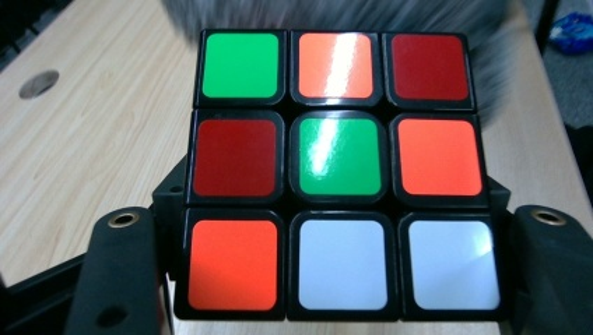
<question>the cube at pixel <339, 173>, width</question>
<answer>2.2 centimeters</answer>
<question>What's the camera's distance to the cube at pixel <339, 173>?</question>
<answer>7.0 centimeters</answer>
